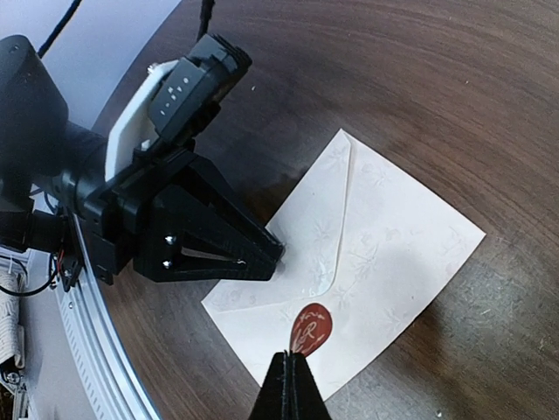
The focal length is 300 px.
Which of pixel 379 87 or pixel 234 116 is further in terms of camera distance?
pixel 234 116

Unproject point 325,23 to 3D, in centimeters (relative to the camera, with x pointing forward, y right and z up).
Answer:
(23.4, 3.8, 16.9)

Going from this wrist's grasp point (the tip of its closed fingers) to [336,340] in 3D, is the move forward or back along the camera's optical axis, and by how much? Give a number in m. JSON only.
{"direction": "forward", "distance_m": 0.066}

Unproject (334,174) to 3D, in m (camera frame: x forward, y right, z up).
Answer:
(0.187, 0.032, 0.022)

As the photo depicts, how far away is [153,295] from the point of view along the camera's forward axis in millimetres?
249

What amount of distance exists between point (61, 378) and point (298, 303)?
44.1cm

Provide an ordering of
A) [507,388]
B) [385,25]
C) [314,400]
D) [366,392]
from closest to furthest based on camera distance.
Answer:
[314,400]
[507,388]
[366,392]
[385,25]

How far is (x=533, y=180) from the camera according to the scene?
4.88 inches

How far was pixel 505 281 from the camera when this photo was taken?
121 millimetres

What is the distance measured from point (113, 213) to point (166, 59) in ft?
1.135

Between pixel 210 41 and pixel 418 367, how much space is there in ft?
0.619

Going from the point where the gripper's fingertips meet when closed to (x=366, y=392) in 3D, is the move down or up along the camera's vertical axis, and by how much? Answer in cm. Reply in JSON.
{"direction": "down", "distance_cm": 4.9}

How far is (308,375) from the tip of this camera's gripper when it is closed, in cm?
1.9

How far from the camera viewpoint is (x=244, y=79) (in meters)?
0.264

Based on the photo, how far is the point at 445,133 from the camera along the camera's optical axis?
0.158m

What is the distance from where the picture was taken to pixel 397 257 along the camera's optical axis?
154 millimetres

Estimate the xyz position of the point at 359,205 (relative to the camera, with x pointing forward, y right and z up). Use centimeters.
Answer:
(17.3, 4.5, 0.2)

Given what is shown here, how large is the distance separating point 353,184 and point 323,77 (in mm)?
96

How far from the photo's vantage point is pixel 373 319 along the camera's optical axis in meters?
0.151

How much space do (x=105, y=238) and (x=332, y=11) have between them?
263 mm

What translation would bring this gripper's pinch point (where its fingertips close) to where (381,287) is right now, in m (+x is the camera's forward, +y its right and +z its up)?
(0.062, 0.052, 0.011)

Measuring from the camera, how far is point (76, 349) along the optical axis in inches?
12.06

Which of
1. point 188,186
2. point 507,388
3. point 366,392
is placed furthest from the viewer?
point 188,186

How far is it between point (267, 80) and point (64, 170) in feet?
0.596

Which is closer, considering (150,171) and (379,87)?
(150,171)

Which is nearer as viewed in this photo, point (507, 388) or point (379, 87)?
point (507, 388)

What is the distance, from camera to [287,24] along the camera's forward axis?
0.849ft
